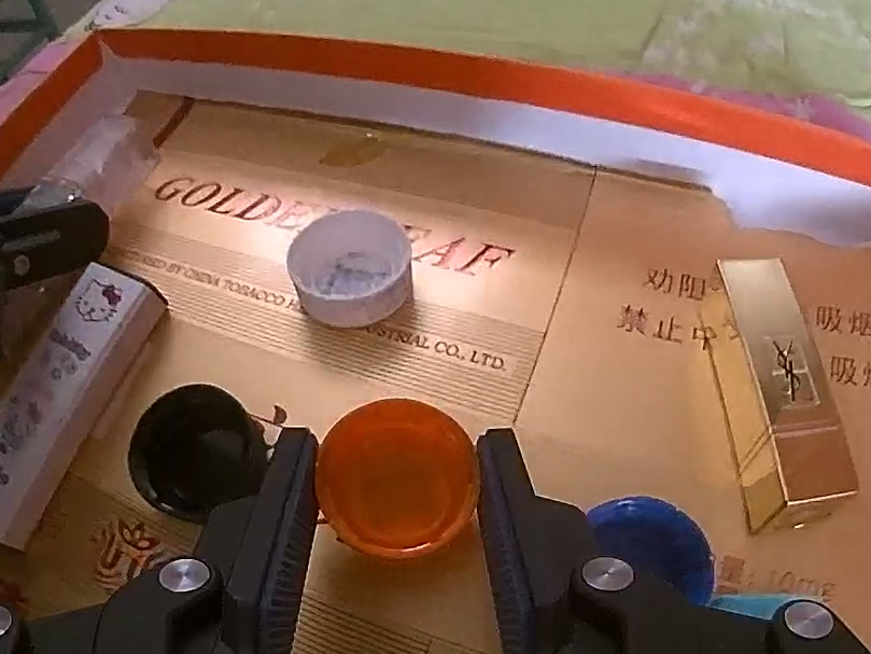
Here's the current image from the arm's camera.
[request] Measure the width of the white cap at (351,260) from the image. (Unit: centimeters) No need to be exact. Format: JSON
[reply] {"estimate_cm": 3}
[request] Depth reading at the orange cap at (399,478)? (Unit: centimeters) No need to be exact. Format: JSON
[reply] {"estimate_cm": 12}
[request] Estimate how far from the lens the gold box at (782,415) is. (Unit: centimeters) No need to be exact. Format: JSON
[reply] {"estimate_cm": 11}
